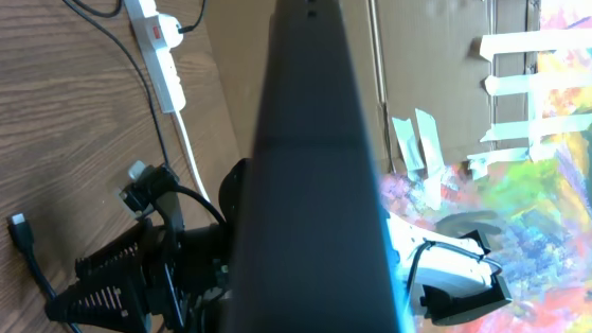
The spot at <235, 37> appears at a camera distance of 932 mm.
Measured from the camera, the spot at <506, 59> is 926 mm away.
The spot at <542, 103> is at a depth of 970 mm.
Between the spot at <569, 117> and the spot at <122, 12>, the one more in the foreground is the spot at <122, 12>.
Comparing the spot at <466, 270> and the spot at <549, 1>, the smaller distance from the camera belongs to the spot at <466, 270>.
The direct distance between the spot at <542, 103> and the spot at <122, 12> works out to 1079 mm.
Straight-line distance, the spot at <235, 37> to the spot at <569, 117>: 995 mm.
